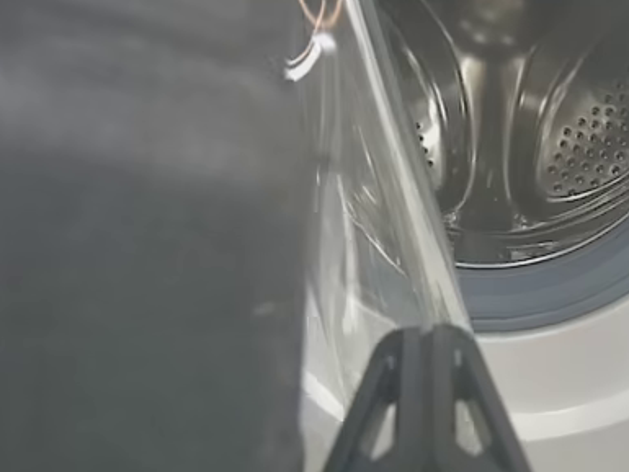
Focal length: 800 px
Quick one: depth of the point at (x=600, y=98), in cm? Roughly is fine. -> The distance from the camera to the point at (x=600, y=98) is 45 cm.
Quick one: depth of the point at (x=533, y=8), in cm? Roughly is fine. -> The point at (x=533, y=8) appears at a camera distance of 44 cm.
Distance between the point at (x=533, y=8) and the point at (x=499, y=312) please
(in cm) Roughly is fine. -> The 3D distance between the point at (x=533, y=8) and the point at (x=499, y=312) comes to 18 cm.
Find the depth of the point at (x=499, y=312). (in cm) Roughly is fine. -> Along the camera's viewing axis, the point at (x=499, y=312) is 49 cm out.
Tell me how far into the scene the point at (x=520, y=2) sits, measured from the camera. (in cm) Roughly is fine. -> The z-distance from the camera to the point at (x=520, y=2) is 44 cm.
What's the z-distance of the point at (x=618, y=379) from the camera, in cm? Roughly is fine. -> The z-distance from the camera to the point at (x=618, y=379) is 49 cm.
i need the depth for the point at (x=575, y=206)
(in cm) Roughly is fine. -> The point at (x=575, y=206) has a depth from the camera of 47 cm.
